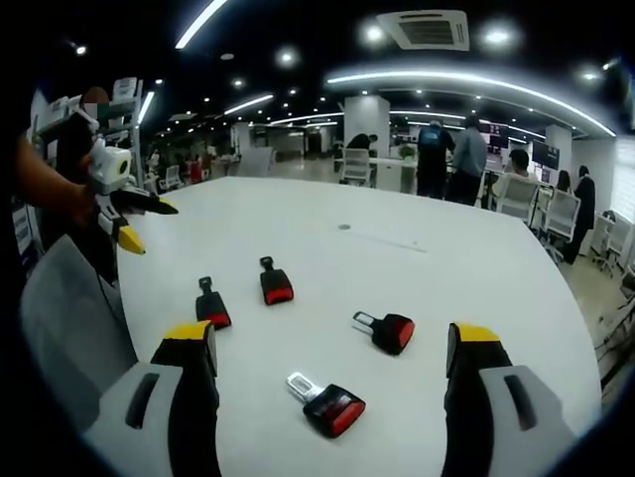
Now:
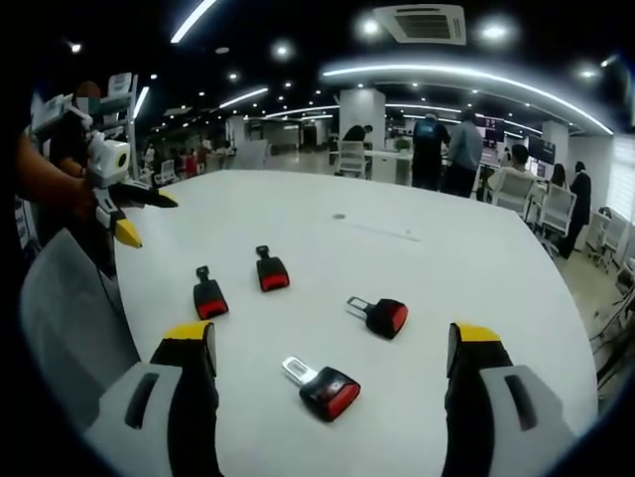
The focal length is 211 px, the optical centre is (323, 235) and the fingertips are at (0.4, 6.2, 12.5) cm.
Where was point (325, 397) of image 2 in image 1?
[329, 414]
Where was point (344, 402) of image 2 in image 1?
[349, 419]
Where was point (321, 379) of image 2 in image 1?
[326, 396]
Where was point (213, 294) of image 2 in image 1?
[216, 307]
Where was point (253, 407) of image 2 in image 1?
[256, 422]
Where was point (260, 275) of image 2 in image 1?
[264, 288]
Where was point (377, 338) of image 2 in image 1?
[383, 354]
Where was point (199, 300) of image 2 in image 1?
[202, 313]
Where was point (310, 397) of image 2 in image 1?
[313, 415]
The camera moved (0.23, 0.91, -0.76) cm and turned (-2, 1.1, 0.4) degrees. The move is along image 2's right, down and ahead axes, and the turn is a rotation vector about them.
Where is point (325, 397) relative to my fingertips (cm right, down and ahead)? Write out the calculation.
Same point in image 1: (329, 414)
Lens distortion: too large to triangulate
Estimated depth ≈ 16.5 cm
Right of the camera ≈ 0.2 cm
Down from the camera ≈ 16.2 cm
From the fingertips = (right, down, depth) − fingertips = (0.2, 16.2, 16.5) − (0.4, 6.2, 12.5) = (-0.2, 10.0, 4.0) cm
If I closed now, would that point be between the fingertips? no
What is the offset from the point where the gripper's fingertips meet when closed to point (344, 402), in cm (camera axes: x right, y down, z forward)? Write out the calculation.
Same point in image 1: (349, 419)
Lens distortion: too large to triangulate
Estimated depth ≈ 16.3 cm
Right of the camera ≈ 2.2 cm
Down from the camera ≈ 17.0 cm
From the fingertips = (right, down, depth) − fingertips = (2.2, 17.0, 16.3) − (0.4, 6.2, 12.5) = (1.8, 10.8, 3.8) cm
If I closed now, would that point be between the fingertips? no
